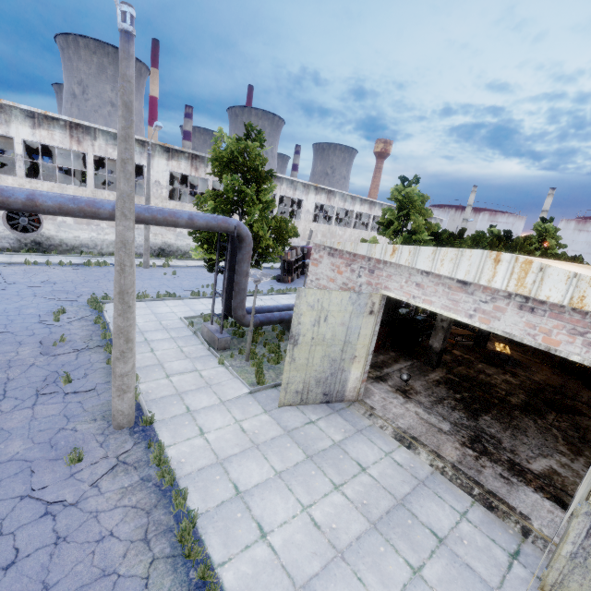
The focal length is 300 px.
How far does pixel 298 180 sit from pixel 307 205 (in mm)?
3516

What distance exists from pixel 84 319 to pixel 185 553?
11.6 metres

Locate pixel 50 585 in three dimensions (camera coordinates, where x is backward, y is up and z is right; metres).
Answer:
(-4.41, -4.33, -3.66)

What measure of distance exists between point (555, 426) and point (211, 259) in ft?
49.1

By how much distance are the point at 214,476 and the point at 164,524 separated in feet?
4.31

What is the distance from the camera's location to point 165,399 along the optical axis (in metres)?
8.84

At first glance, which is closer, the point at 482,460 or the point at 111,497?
the point at 111,497

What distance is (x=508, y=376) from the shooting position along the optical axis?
1420 centimetres

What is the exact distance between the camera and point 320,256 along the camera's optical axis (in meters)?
11.2

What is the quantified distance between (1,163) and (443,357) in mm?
51172

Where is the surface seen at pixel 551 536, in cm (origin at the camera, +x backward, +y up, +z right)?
(-637, -521, 552)

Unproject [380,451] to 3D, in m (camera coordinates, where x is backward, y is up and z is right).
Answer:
(-8.18, -4.31, 2.36)

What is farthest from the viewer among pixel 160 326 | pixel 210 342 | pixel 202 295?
pixel 202 295

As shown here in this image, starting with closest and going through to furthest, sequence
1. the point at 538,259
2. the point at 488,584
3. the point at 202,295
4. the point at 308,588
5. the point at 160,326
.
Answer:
the point at 308,588
the point at 488,584
the point at 538,259
the point at 160,326
the point at 202,295

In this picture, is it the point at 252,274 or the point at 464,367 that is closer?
the point at 464,367

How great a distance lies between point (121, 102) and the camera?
222 inches

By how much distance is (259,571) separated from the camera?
16.4 feet

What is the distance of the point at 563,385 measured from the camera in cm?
1418

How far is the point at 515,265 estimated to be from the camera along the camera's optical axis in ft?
20.7

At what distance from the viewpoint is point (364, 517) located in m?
6.23

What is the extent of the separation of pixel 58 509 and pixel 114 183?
43634 millimetres

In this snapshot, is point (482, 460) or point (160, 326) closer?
point (482, 460)

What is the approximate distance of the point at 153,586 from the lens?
459cm
